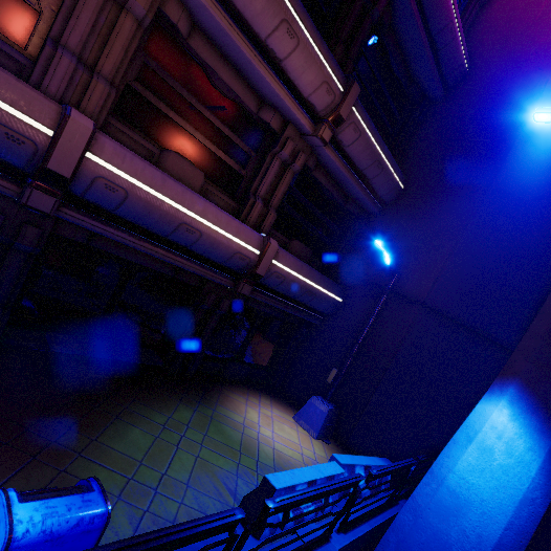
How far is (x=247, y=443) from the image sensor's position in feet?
25.8

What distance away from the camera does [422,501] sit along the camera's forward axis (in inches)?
214

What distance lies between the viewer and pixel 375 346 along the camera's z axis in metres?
11.3

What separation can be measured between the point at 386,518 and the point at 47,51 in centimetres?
1088

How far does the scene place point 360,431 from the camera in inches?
425

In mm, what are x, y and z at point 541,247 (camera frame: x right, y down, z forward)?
(8333, -834, 10742)

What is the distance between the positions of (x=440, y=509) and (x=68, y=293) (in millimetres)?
8301

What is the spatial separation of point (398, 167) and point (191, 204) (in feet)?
26.9

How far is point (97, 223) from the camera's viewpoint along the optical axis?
21.2 feet

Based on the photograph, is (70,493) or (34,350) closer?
(70,493)

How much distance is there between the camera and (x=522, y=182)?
35.5ft

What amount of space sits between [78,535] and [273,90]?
868 centimetres

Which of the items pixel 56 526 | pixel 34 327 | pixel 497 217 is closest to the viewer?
pixel 56 526

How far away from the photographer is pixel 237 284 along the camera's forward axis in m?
9.19

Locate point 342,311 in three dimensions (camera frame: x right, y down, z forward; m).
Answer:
(2.47, 1.39, 12.49)

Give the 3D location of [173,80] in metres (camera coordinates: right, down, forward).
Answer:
(-2.18, -4.12, 7.35)

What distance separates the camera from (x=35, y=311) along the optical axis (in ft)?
23.2

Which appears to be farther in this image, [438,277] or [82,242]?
[438,277]

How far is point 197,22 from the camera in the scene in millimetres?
7136

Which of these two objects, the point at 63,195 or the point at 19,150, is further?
the point at 63,195

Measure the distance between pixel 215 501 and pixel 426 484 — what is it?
12.1 ft

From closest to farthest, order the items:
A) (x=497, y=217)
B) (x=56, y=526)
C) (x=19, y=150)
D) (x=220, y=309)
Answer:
(x=56, y=526), (x=19, y=150), (x=220, y=309), (x=497, y=217)

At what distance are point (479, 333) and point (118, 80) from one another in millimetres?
11820
